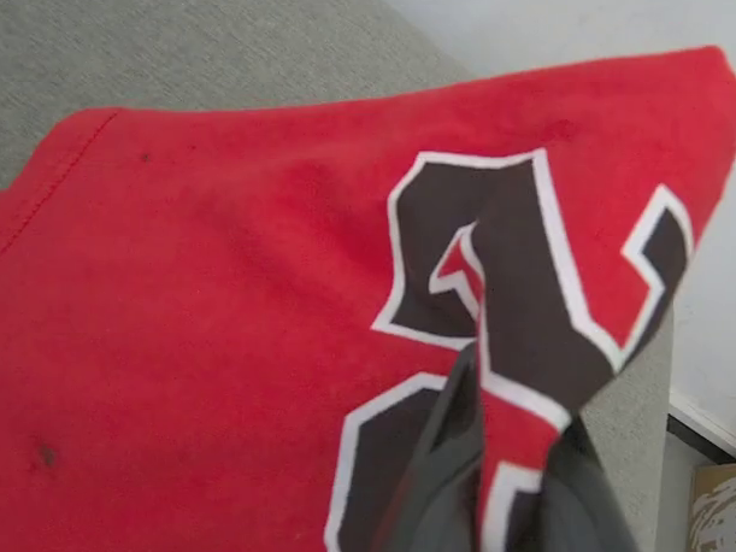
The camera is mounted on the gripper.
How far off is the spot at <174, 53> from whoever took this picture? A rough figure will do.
274 millimetres
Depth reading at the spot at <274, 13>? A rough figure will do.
314 millimetres
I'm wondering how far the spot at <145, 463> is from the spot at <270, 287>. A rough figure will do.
61 millimetres
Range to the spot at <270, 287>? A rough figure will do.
203 millimetres
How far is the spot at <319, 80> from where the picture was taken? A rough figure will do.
309 millimetres
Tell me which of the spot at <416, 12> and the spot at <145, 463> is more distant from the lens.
the spot at <416, 12>
